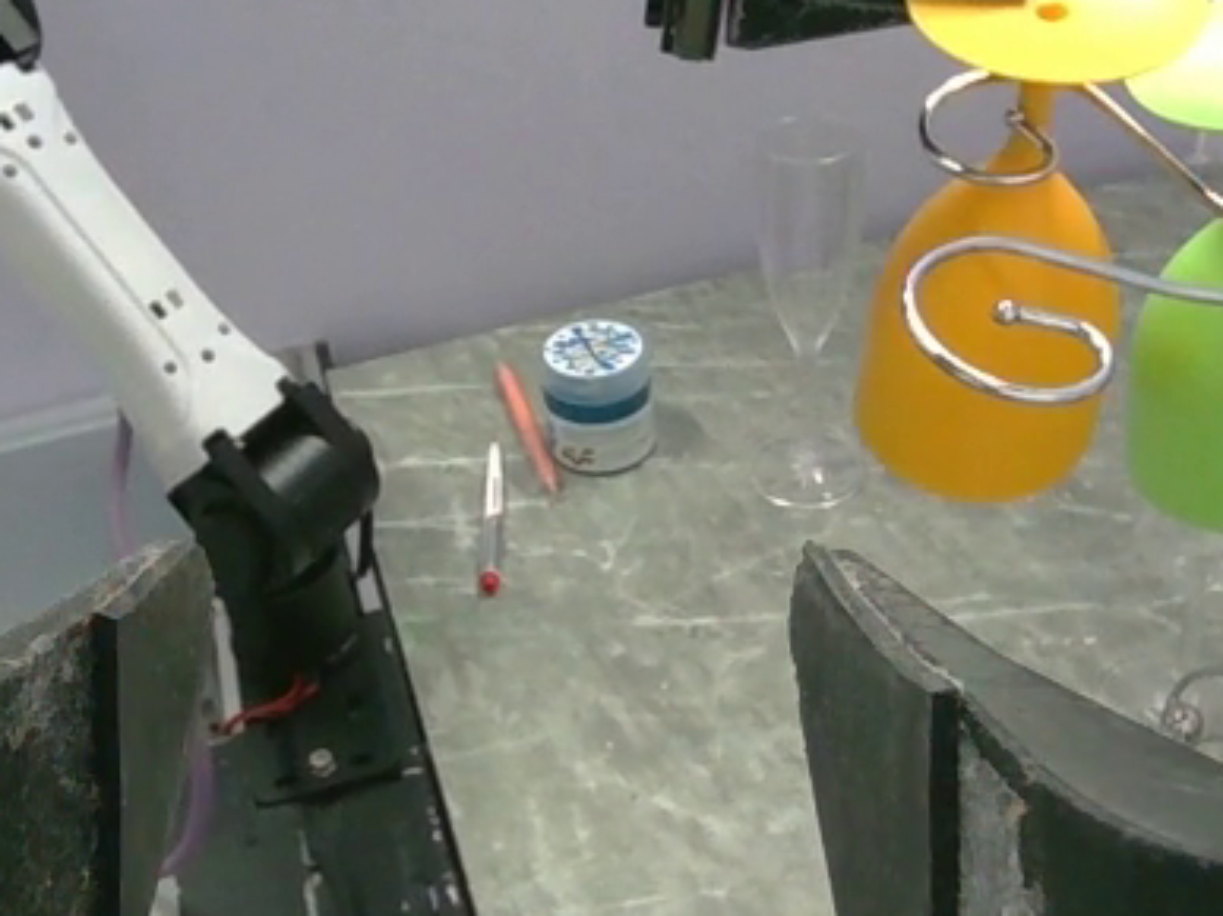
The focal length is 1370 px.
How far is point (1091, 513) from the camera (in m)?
0.743
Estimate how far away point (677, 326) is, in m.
0.936
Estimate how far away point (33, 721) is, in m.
0.098
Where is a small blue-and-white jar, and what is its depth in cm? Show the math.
Pixel: (595, 396)
Endpoints: (598, 320), (598, 475)
Apparent size = 475 − 320 = 155 px
Physical size ≈ 9.1 cm
Depth = focal length × physical size / apparent size = 1370 × 9.1 / 155 = 80.4 cm
